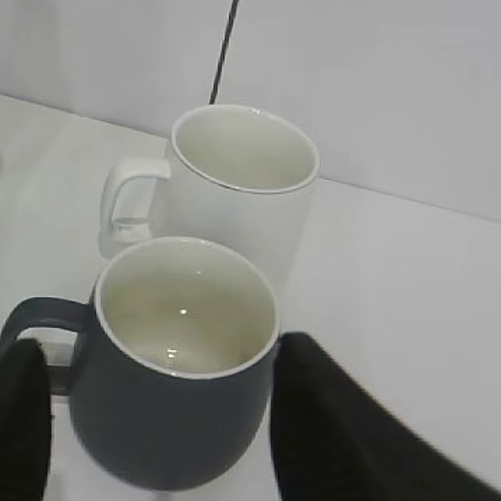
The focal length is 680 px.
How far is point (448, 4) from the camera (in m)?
0.390
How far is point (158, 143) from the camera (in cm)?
48.8
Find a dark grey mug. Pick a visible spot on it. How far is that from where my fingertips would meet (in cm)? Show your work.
Where the fingertips would meet: pixel (165, 391), depth: about 12.1 cm
Dark grey mug: pixel (176, 328), depth: about 31.8 cm
Ahead = object depth - fingertip depth = 31.8 - 12.1 = 19.7 cm
Right of the fingertips: about 0.3 cm
Down from the fingertips: about 1.2 cm
Straight-line distance = sqrt(ahead^2 + right^2 + down^2) = sqrt(19.7^2 + 0.3^2 + 1.2^2) = 19.7 cm
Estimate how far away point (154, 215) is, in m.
0.374
